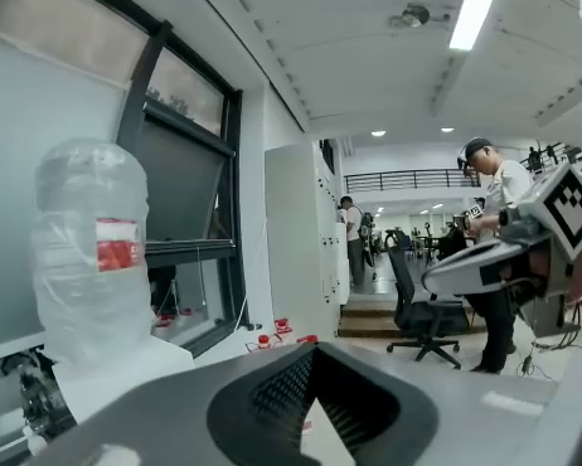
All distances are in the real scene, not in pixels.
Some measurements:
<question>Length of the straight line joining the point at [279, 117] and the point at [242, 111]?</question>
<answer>0.38 meters</answer>
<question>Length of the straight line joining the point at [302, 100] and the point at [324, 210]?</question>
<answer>1.67 meters</answer>
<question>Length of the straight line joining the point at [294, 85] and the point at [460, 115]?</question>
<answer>2.24 meters</answer>
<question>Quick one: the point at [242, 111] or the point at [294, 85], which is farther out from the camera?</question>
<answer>the point at [294, 85]</answer>
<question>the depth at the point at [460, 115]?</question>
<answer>1.82 meters</answer>
